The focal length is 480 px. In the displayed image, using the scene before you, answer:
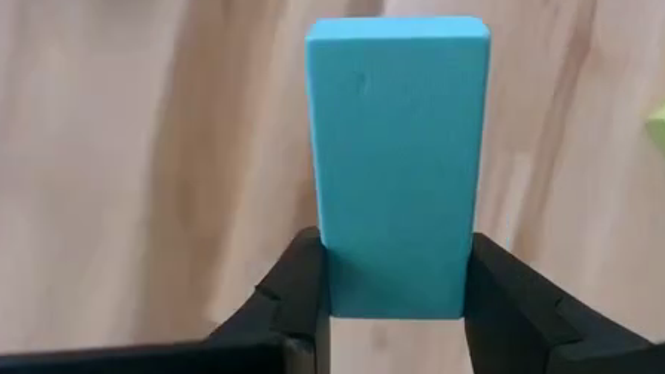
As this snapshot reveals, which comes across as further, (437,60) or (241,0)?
(241,0)

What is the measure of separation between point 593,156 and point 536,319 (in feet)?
0.61

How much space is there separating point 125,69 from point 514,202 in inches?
7.54

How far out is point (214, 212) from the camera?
0.752 feet

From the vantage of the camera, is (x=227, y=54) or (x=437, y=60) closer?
(x=437, y=60)

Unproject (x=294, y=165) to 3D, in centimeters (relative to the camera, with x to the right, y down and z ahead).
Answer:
(-1.7, -1.0, 22.7)

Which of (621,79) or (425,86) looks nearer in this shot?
(425,86)

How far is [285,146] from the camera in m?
0.23

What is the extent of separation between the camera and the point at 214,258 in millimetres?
231

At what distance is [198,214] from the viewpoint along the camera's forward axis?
0.752ft

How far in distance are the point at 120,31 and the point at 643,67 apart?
246 millimetres

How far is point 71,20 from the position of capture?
22.3cm

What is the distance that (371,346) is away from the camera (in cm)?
23.3

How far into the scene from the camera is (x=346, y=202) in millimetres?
91

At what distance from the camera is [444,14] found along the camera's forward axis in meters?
0.22

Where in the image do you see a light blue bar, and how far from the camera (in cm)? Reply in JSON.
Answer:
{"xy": [395, 159], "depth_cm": 8.6}

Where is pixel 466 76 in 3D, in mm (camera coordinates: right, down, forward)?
(22, -18, 78)

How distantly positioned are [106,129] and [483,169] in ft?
0.58
